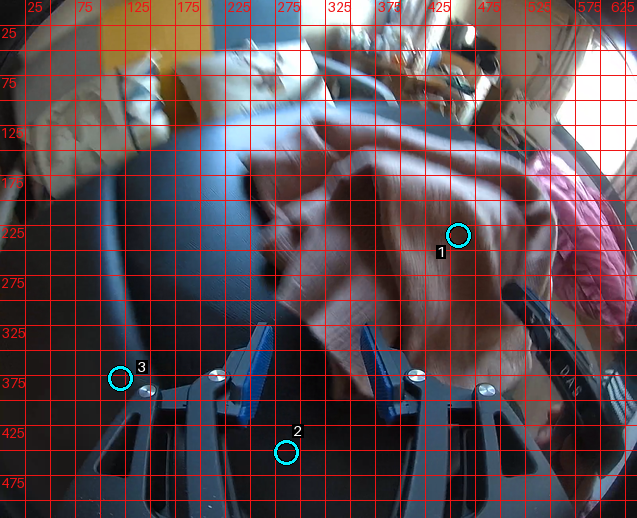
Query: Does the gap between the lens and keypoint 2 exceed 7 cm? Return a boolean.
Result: True
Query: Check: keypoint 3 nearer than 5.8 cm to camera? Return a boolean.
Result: False
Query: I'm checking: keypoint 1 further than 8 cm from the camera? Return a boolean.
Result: True
